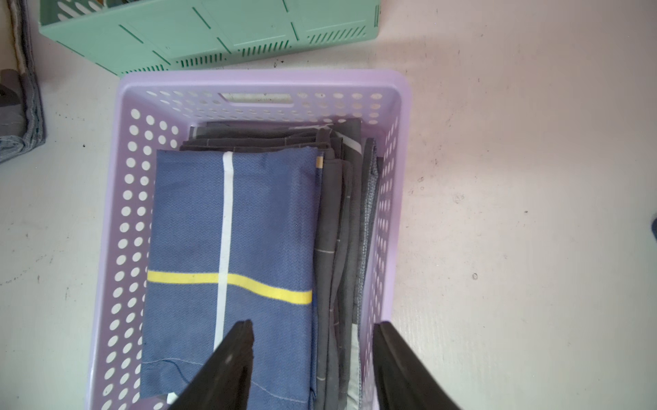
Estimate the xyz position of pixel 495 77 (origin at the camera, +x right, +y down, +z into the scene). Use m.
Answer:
(0.175, -0.119, 0.229)

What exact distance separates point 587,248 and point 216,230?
0.33 metres

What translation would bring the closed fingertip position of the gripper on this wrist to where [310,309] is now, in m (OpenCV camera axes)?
(-0.007, 0.021, 0.074)

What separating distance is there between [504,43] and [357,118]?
170 mm

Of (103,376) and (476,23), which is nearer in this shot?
(103,376)

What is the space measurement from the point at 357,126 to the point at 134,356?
0.29 metres

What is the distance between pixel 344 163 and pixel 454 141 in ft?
0.43

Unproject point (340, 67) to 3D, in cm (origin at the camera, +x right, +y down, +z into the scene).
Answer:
(2.3, -14.3, 25.6)

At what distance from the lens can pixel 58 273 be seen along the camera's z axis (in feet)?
1.03

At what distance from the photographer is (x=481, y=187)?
228 mm

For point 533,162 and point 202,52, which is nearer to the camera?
point 533,162

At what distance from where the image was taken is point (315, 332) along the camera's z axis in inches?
6.83

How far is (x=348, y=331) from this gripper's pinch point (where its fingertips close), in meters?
0.12

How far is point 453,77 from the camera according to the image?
0.773 ft

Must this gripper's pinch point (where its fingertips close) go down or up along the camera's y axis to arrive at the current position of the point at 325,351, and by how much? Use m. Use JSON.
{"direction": "down", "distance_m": 0.055}

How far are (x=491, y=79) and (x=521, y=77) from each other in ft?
0.09

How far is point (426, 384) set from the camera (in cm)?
6.2

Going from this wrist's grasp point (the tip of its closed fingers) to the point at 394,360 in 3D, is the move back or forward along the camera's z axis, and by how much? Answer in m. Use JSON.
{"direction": "back", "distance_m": 0.023}

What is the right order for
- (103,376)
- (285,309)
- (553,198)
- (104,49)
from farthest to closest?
(104,49) → (553,198) → (103,376) → (285,309)

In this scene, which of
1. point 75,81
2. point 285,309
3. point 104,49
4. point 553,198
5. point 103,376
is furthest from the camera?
point 75,81

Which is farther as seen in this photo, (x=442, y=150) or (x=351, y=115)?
(x=442, y=150)

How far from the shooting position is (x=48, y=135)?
326 mm

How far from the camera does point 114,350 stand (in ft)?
0.66

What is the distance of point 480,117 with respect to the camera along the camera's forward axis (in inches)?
9.06

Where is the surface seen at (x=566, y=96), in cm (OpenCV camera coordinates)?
(23.4, -9.5, 21.7)

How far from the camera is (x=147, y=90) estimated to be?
200 mm

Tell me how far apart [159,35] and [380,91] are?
239mm
